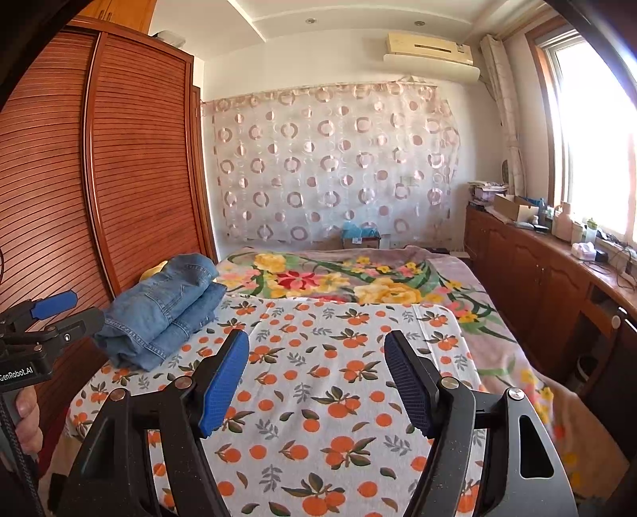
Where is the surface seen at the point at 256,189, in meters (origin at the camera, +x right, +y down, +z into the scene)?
(-0.576, -0.751, 2.142)

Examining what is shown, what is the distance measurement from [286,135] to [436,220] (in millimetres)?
1561

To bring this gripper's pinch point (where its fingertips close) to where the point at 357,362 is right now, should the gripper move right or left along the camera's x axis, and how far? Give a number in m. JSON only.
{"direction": "right", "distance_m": 0.065}

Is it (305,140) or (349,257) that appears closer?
(349,257)

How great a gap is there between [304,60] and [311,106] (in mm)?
507

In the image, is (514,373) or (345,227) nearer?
(514,373)

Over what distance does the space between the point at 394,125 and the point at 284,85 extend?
1035 millimetres

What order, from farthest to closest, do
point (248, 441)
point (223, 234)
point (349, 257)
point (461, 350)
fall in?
point (223, 234), point (349, 257), point (461, 350), point (248, 441)

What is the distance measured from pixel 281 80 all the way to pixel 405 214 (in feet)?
5.559

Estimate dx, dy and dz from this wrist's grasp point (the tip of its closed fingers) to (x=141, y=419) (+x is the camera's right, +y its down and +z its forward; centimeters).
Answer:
(-7.6, 2.6, -6.2)

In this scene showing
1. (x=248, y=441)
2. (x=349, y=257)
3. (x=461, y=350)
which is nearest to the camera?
(x=248, y=441)

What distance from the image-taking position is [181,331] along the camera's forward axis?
0.400 meters

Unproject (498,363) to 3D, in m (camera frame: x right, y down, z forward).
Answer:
(0.594, 0.311, 0.605)

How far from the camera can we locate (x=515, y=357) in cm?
60.7

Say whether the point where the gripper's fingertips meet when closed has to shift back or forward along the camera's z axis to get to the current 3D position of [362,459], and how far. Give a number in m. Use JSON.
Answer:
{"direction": "forward", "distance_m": 0.101}

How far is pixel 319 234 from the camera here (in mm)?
2265

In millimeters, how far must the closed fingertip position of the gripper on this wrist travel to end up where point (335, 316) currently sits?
403

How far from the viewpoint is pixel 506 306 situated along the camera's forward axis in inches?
54.89

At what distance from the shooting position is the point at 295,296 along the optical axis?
104.6 centimetres

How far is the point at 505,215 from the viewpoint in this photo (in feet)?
4.705

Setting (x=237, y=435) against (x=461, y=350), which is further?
(x=461, y=350)

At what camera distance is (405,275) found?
121.3 cm

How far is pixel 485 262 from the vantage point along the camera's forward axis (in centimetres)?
173.0

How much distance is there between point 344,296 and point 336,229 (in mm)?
1282

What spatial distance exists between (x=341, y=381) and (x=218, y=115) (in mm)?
2434

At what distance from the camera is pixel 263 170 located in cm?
206.0

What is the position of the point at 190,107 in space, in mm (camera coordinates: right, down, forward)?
(-664, -839, 928)
